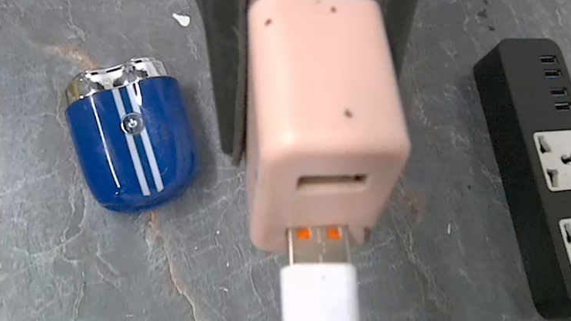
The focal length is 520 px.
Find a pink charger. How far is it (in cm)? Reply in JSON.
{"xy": [325, 118], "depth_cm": 8.4}
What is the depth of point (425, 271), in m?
0.295
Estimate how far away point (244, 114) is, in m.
0.109
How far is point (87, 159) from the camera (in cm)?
24.8
